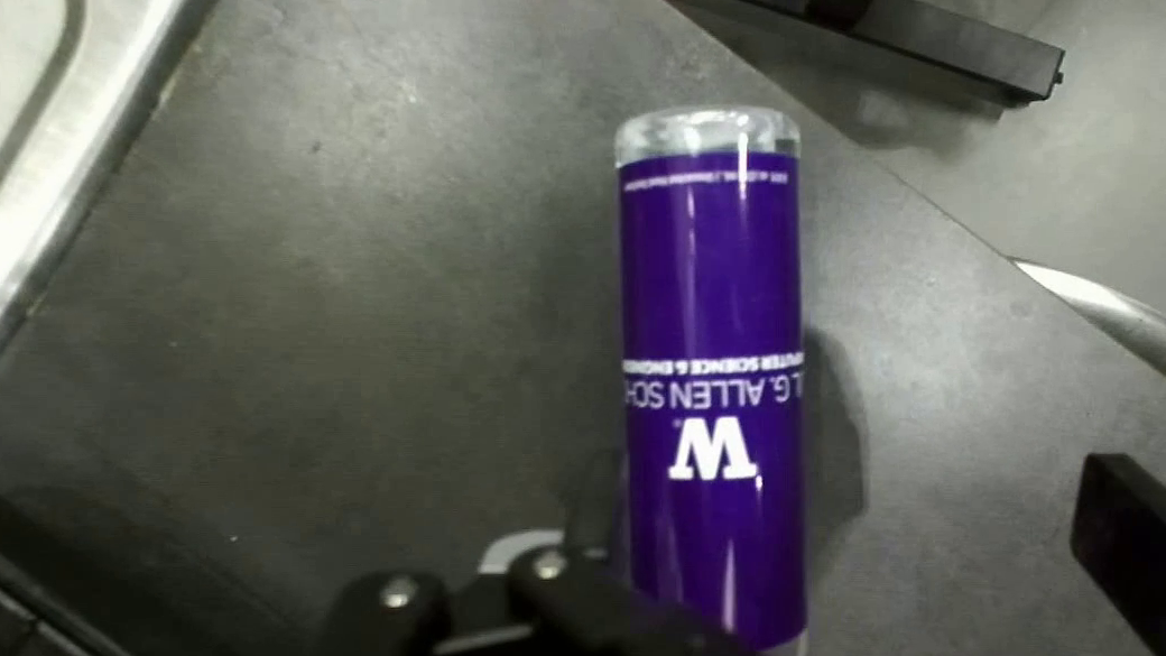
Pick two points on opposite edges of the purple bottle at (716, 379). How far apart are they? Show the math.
True size ≈ 4.4 cm
Opposite edges: (623, 382), (803, 377)
Apparent size = √((803 - 623)² + (382 - 377)²) = 180 px
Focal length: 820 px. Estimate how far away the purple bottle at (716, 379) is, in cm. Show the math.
Distance = focal length · true size / apparent size = 820 · 4.4 / 180 = 20.0 cm
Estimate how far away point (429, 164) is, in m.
0.234
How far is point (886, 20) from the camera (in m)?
1.009
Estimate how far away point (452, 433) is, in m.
0.242
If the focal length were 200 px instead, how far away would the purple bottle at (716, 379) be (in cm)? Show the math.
Distance = focal length · true size / apparent size = 200 · 4.4 / 180 = 4.9 cm
